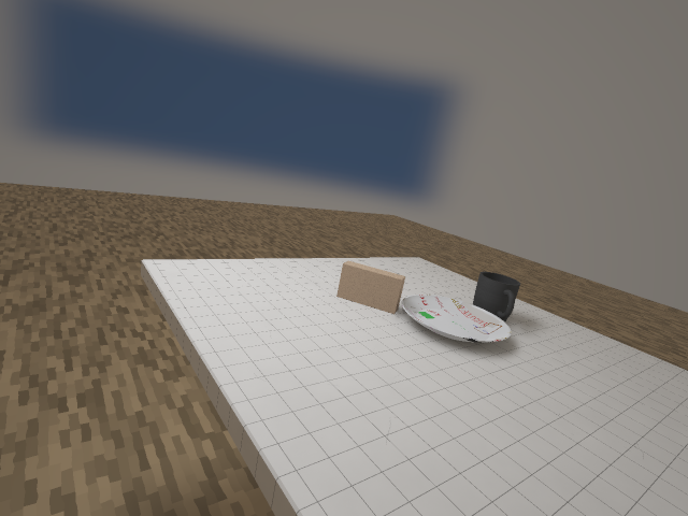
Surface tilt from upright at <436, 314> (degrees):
89°
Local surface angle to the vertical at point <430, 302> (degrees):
60°
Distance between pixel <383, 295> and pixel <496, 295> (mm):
204 millimetres
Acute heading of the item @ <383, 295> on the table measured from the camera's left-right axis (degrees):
20°
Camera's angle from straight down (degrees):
76°
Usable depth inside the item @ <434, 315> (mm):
16 millimetres
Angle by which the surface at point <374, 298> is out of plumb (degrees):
0°
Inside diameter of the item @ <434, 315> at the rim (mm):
168 millimetres
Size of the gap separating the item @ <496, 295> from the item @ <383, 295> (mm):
152 millimetres
